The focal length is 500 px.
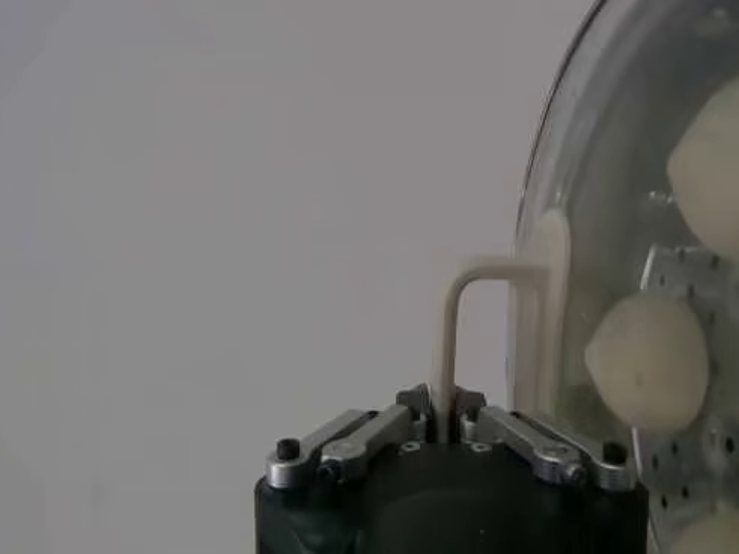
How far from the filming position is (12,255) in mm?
512

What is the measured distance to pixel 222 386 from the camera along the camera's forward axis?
0.523m

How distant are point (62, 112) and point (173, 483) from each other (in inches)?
15.31

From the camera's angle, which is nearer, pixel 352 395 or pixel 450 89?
pixel 450 89

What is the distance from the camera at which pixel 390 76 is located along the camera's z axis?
0.467 meters

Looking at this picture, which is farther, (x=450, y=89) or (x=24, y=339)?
(x=24, y=339)

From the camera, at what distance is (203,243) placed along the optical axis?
499 millimetres

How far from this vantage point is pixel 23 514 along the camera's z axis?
22.07 inches

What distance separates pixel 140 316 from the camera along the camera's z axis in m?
0.514

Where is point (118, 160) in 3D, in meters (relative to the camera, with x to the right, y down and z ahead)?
(-0.239, -0.111, 0.493)

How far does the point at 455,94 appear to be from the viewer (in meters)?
0.468

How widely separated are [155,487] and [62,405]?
0.128 m

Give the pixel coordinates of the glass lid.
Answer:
(589, 181)

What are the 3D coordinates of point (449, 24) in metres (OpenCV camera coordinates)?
(0.075, -0.235, 0.457)

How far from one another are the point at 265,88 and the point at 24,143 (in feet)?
0.771

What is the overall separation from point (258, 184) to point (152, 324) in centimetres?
17.8

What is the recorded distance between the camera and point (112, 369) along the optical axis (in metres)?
0.525
